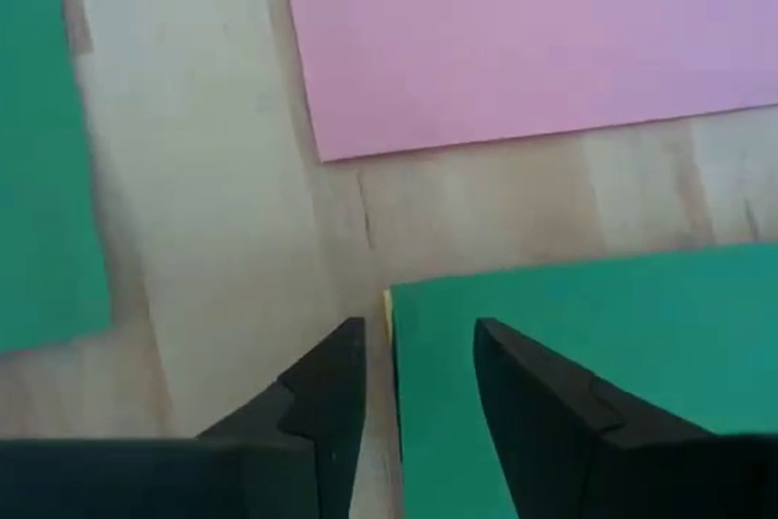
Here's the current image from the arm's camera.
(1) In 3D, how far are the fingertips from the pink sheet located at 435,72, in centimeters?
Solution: 7.6 centimeters
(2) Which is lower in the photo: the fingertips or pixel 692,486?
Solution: pixel 692,486
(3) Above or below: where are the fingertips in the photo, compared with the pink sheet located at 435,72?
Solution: below
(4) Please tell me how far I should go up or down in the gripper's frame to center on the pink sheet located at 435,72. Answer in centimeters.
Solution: up: 5.9 centimeters
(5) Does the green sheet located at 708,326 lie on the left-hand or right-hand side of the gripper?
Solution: right
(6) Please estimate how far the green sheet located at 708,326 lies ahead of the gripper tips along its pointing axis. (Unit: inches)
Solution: 1.4 inches
